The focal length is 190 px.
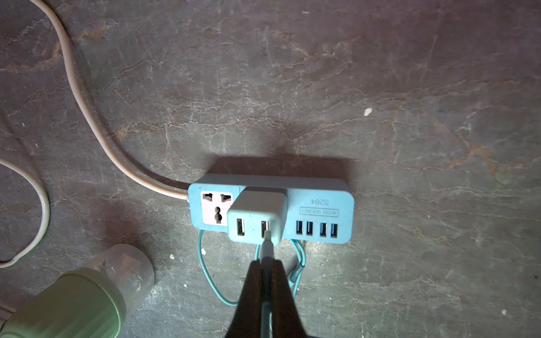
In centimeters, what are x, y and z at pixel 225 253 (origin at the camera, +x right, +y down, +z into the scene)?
(-5.6, 9.9, 24.1)

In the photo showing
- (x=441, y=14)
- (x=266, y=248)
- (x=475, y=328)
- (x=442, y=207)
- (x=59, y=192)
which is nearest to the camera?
(x=266, y=248)

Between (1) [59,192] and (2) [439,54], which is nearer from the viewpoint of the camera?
(2) [439,54]

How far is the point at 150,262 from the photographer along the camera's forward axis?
10.36 inches

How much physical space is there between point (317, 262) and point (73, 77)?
13.09 inches

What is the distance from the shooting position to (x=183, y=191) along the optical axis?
23.0cm

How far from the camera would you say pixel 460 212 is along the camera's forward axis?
181mm

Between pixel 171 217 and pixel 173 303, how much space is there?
13.1cm

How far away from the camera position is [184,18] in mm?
183

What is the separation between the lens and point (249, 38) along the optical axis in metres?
0.177

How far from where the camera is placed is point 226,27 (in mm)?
178

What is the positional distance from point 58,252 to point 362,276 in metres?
0.446

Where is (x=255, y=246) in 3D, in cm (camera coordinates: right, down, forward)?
(-1.8, 8.7, 23.1)

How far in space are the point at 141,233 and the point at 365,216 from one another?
282 mm

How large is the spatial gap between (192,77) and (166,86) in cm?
3.2

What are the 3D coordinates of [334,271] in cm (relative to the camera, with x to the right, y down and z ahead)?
(7.2, 10.9, 22.0)

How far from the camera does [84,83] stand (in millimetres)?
219

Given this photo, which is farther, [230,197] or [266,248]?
[230,197]

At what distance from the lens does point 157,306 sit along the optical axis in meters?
0.287

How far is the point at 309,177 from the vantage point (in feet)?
0.649

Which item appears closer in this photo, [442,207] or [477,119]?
[477,119]

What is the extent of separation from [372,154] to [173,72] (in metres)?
0.216

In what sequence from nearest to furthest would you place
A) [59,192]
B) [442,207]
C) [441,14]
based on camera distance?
[441,14], [442,207], [59,192]
